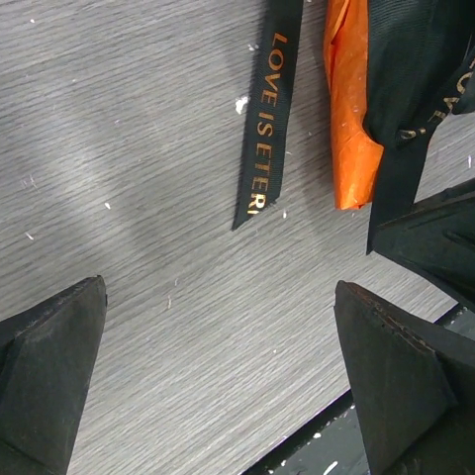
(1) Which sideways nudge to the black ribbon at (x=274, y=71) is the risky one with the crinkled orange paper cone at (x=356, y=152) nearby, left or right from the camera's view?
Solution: right
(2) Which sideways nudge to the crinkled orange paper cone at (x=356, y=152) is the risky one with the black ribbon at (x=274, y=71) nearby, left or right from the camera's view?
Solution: left
